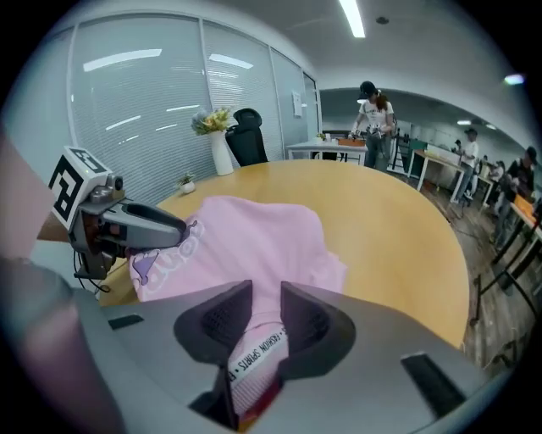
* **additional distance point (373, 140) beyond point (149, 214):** 3.6 ft
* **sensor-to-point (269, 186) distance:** 1.3 ft
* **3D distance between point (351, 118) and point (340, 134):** 2.1 ft
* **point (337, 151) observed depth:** 4.1 ft
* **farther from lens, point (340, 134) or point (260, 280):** Point (340, 134)
